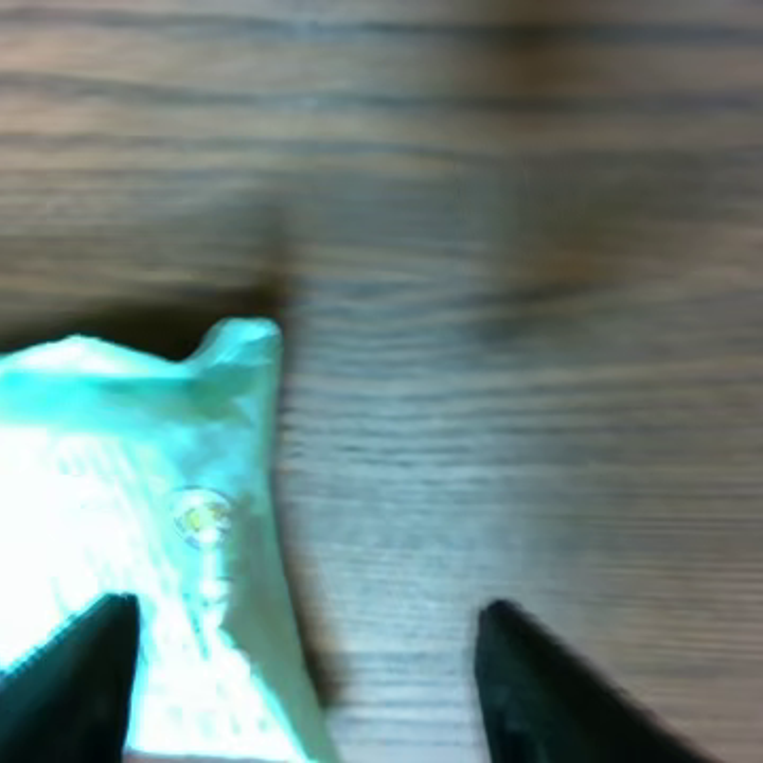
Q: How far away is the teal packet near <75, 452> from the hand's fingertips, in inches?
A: About 1.8 in.
